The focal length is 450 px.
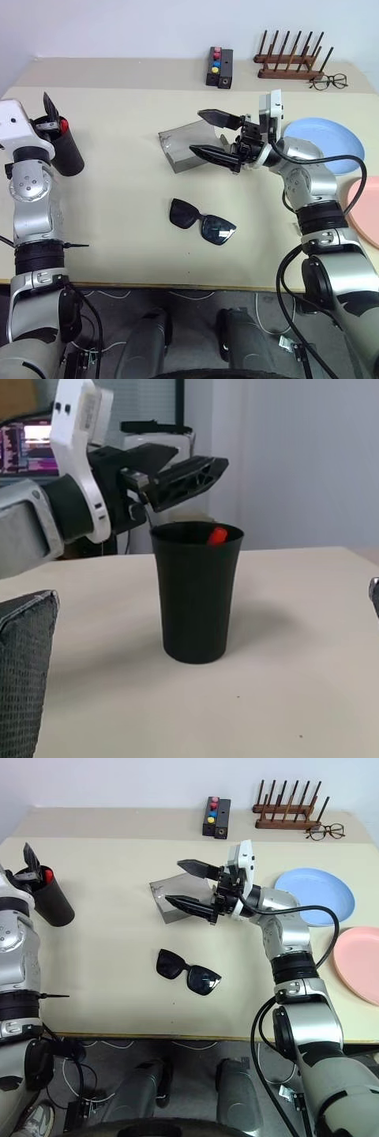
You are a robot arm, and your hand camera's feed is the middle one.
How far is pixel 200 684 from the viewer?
37.3 cm

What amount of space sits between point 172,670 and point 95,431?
20.7 centimetres

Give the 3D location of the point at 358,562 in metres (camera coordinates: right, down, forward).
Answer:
(0.255, -0.009, 0.692)

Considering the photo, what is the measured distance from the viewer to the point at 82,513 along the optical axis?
12.37 inches

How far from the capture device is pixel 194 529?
0.43 meters

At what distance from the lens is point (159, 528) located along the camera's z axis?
0.41 meters

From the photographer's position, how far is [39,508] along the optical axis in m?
0.30

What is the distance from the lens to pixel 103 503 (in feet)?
1.03

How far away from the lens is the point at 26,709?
7.6cm

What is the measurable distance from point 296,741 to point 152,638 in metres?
0.18

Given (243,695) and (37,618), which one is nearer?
(37,618)

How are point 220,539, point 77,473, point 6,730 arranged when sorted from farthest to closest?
point 220,539 → point 77,473 → point 6,730

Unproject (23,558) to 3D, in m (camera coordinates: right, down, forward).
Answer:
(-0.112, -0.007, 0.301)

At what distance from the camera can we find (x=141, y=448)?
33.5 centimetres

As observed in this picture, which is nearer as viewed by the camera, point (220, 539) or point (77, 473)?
point (77, 473)

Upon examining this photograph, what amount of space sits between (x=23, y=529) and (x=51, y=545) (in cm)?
2.3

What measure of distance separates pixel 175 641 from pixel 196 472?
0.491 ft

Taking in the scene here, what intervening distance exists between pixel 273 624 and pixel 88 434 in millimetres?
275

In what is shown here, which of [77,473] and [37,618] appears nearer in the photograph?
[37,618]

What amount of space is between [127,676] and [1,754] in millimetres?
322

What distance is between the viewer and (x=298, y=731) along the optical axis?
1.043 feet

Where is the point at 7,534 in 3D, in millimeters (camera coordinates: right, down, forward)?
(-118, -22, 288)

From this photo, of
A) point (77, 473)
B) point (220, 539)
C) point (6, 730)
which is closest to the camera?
point (6, 730)
